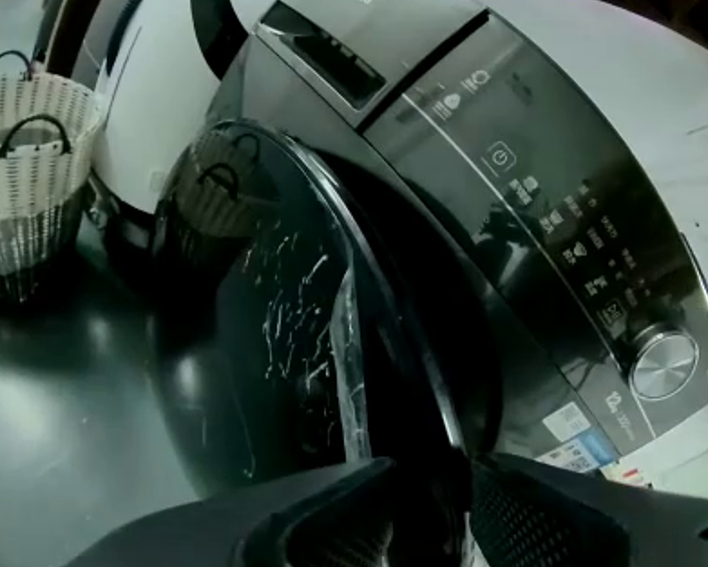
What is the distance between the camera and the surface at (591, 102)? Answer: 121 mm
From the camera, how far is the surface at (621, 363)? Answer: 138 mm
What's the 3D distance the surface at (468, 104) to the surface at (625, 185)? Answer: 119 mm
Report the point-to-point distance between the surface at (678, 270) and the surface at (574, 265). Answer: 84 mm
The surface at (625, 185) — depth? Answer: 120 mm
